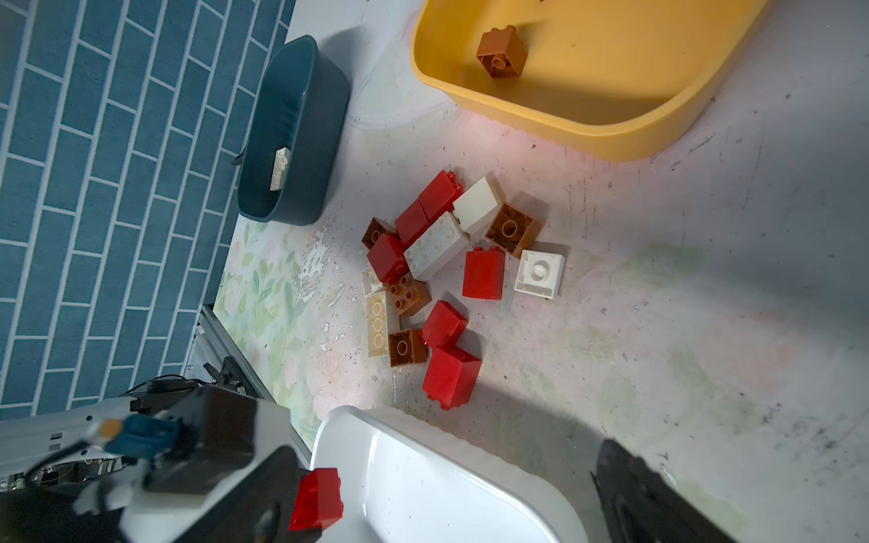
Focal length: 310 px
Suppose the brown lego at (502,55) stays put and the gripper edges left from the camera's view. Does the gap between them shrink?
no

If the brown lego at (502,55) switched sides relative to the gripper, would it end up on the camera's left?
yes

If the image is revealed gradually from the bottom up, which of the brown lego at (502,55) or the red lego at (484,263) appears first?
the red lego

